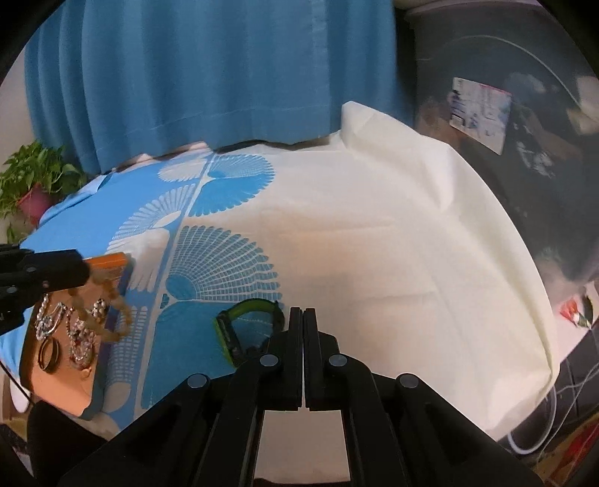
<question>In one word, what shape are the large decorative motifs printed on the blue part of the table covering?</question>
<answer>Fans</answer>
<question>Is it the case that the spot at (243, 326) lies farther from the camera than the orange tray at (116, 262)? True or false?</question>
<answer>False.</answer>
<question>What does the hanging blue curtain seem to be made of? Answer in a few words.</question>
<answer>Some kind of woven fabric</answer>
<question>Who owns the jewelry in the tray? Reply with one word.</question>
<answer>Unknown</answer>
